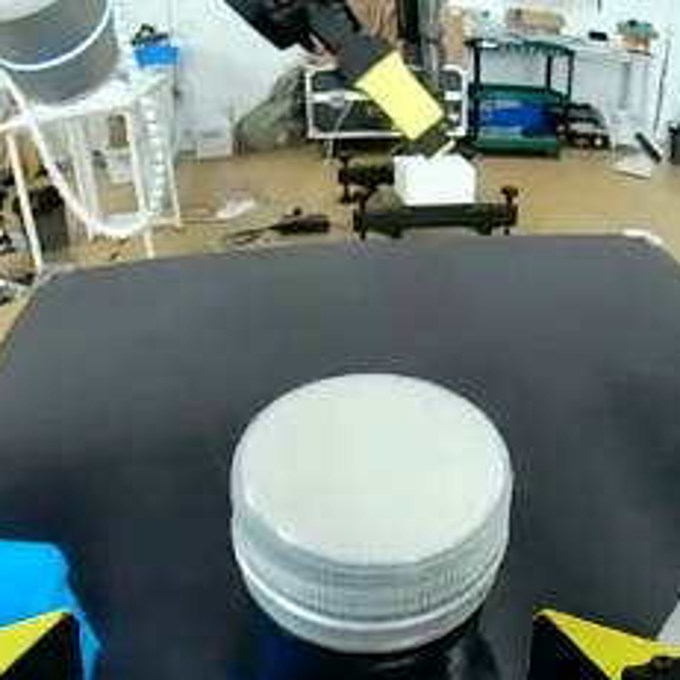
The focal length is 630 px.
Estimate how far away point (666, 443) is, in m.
0.371
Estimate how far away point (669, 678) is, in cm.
6.8
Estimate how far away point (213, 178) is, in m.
3.314
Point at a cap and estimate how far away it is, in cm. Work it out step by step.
Pixel: (372, 481)
Opposite edges: (234, 513), (507, 513)
Apparent size = 507 - 234 = 273 px
Actual size ≈ 3.6 cm
Distance = focal length · actual size / apparent size = 630 · 3.6 / 273 = 8.3 cm
